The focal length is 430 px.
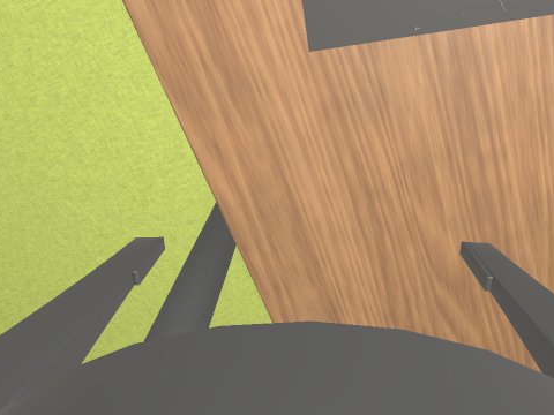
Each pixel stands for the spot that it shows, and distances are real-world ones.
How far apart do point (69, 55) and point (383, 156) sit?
0.94 meters

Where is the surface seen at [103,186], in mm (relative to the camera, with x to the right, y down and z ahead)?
(-466, -58, 1191)

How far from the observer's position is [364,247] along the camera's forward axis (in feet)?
1.41

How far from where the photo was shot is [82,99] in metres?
1.10

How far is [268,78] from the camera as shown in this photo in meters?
0.37

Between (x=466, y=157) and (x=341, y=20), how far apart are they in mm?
167

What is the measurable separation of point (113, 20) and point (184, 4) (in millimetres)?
776

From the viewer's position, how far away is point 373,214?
41.4cm

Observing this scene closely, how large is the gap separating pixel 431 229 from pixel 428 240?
12 millimetres

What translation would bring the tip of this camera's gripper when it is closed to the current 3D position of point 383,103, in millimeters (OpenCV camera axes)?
(83, -104, 239)

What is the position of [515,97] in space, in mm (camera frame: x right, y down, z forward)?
(208, -96, 359)

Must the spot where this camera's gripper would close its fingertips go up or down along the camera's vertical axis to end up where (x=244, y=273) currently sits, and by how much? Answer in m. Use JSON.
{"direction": "down", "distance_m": 0.185}

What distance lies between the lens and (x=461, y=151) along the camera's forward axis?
0.38 m

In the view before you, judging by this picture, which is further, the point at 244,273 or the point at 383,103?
the point at 244,273

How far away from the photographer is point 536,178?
386mm

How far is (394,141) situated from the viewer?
1.257ft

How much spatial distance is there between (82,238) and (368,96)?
1.11 m

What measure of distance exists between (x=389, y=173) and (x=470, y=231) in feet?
0.34

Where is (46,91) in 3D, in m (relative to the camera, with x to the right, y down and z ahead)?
(-0.565, -0.286, 1.097)

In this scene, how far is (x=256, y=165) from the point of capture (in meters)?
0.40

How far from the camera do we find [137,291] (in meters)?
1.33
